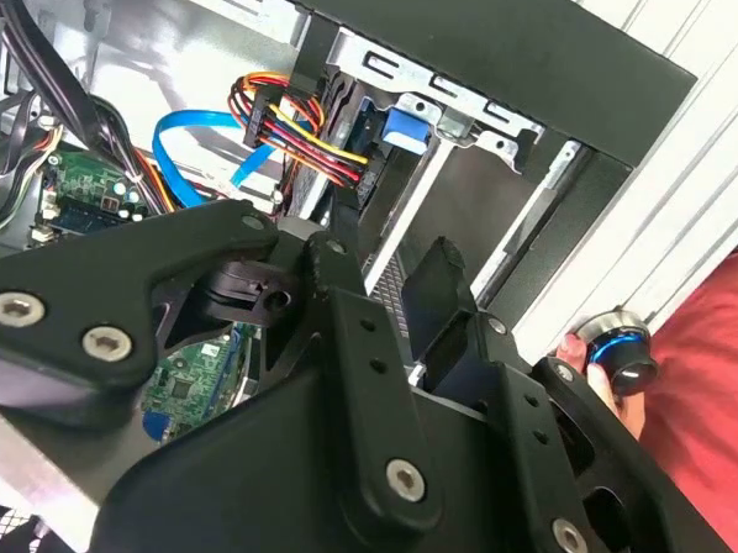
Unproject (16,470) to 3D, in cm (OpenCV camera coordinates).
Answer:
(-4.5, 2.5, 6.1)

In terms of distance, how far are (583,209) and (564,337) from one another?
12.28 inches

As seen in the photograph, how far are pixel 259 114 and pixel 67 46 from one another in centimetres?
13.4

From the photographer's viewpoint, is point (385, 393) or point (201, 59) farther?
point (201, 59)

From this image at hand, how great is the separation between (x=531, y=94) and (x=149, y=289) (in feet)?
0.468

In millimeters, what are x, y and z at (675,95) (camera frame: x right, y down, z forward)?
(108, -64, 173)

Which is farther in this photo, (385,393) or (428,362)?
(428,362)

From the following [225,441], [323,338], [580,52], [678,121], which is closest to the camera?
[225,441]

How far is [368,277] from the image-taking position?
0.222 metres

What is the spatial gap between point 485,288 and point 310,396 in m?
0.151

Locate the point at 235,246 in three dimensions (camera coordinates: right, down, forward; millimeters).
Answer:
(-27, -6, 97)

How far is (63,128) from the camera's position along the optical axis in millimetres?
307

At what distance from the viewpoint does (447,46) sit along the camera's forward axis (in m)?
0.155

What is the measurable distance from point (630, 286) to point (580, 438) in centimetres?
39.9

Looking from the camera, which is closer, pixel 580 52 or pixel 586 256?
pixel 580 52

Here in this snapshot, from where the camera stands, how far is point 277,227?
0.369ft

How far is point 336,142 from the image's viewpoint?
0.195 m

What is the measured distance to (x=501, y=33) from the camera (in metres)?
0.155

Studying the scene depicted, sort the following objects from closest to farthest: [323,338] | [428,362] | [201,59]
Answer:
[323,338], [428,362], [201,59]

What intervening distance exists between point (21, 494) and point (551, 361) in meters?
0.105

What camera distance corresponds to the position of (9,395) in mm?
59

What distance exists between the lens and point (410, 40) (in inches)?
6.04

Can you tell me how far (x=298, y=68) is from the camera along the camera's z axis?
0.516 ft
